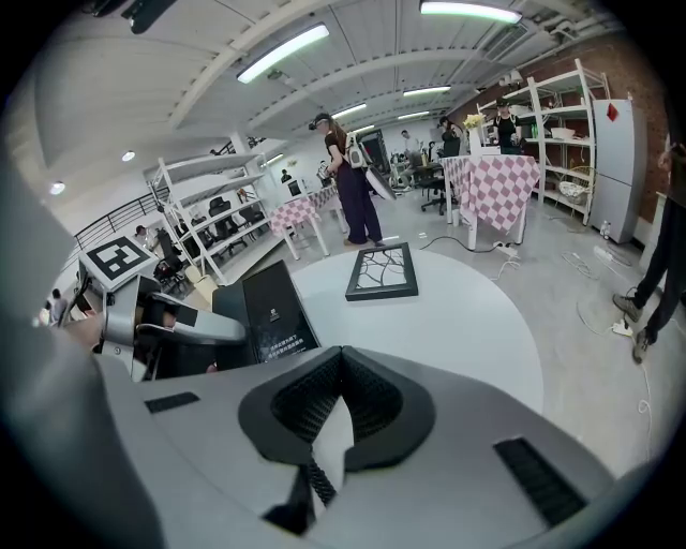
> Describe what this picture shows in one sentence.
A fisheye view from a gripper shows a round white table with a black-framed item on it, in a large bright room with people, shelves and cloth-covered tables.
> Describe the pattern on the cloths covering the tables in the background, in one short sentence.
They have a pink and white checkered pattern.
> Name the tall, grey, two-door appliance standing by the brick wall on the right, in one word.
Refrigerator
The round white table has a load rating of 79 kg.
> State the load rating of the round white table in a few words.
79 kg
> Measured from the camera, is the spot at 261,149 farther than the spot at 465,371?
Yep
